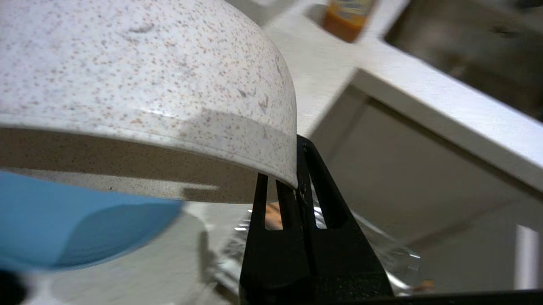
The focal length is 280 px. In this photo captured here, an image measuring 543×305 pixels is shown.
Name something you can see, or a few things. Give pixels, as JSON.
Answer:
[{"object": "tabletop", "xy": [322, 80]}, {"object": "speckled cream bowl", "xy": [140, 80]}]

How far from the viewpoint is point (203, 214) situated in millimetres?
303
